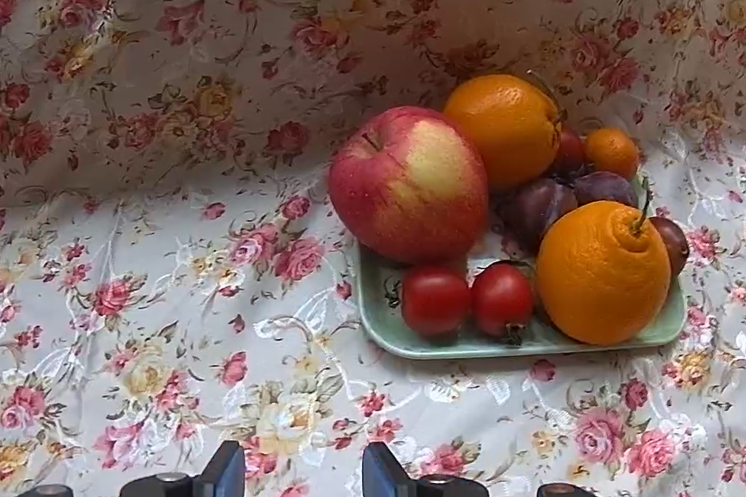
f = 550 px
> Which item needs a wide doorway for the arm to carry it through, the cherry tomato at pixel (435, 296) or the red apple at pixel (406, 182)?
the red apple
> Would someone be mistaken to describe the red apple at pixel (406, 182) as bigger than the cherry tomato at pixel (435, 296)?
no
